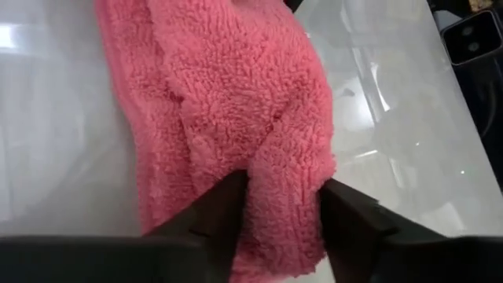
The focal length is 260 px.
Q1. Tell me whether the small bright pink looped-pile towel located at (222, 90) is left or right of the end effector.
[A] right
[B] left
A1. [B]

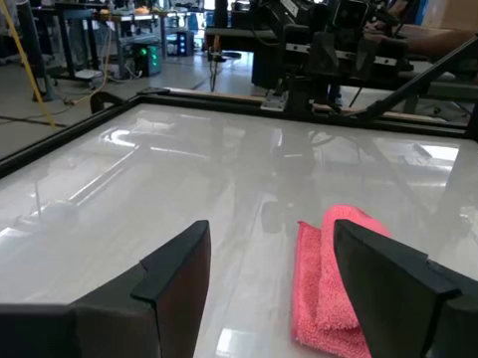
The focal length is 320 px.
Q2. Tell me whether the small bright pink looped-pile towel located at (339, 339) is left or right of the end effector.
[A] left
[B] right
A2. [B]

